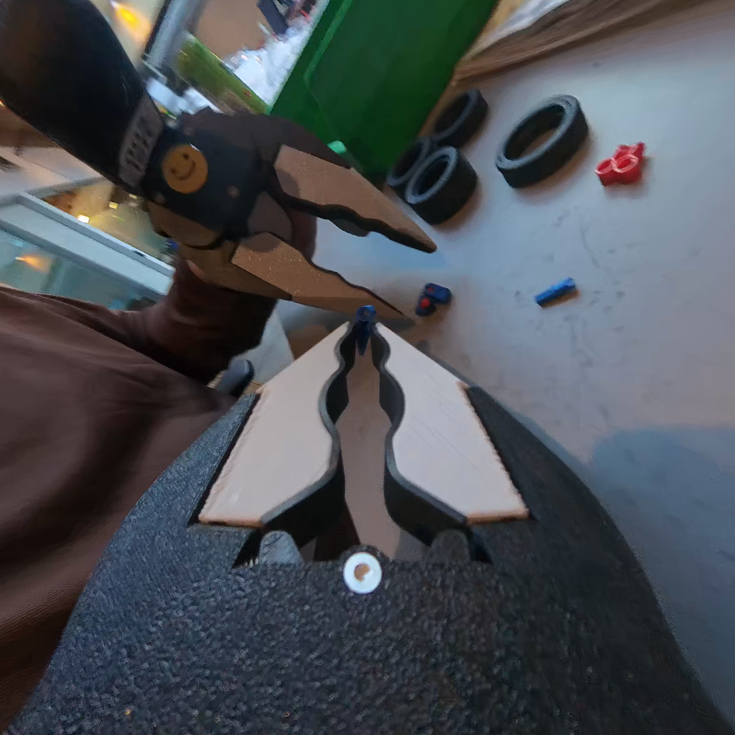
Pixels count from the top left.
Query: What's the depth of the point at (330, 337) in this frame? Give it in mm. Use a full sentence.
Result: The estimated depth of the point at (330, 337) from the camera is 122 mm.
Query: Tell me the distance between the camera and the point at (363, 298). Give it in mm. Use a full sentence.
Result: The point at (363, 298) has a depth from the camera of 184 mm.
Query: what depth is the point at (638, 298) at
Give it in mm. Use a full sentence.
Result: The camera's distance to the point at (638, 298) comes out to 120 mm.
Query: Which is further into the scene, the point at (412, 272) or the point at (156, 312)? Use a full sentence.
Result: Checking the point at (412, 272) against the point at (156, 312), the farther from the camera turns out to be the point at (156, 312).
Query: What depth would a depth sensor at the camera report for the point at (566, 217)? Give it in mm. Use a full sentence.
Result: The estimated depth of the point at (566, 217) from the camera is 155 mm.
